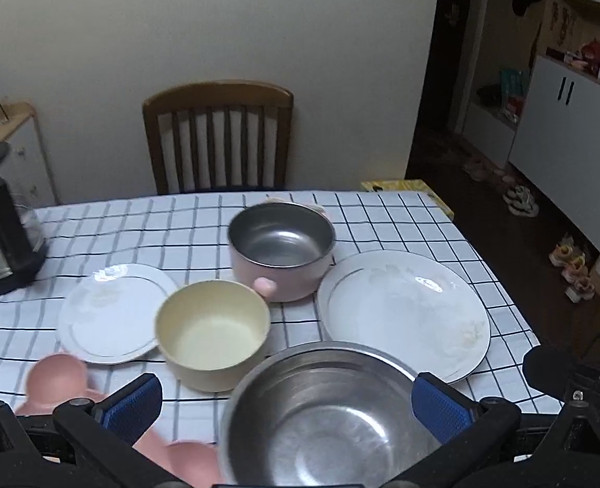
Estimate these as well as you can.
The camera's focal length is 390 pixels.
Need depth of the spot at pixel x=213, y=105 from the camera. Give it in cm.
109.8 centimeters
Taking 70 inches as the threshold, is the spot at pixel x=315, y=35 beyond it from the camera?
No
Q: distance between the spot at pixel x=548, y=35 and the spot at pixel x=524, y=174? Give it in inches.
37.4 inches
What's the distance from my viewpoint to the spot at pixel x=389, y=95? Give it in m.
1.197 meters
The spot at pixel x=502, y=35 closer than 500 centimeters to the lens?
Yes
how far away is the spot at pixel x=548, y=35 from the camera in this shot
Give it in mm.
1810 millimeters
